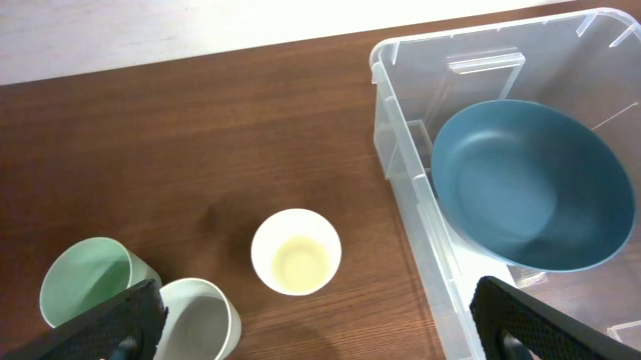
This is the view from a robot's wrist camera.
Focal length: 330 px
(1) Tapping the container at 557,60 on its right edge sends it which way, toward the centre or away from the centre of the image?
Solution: Toward the centre.
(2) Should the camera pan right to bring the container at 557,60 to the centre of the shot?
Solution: Yes.
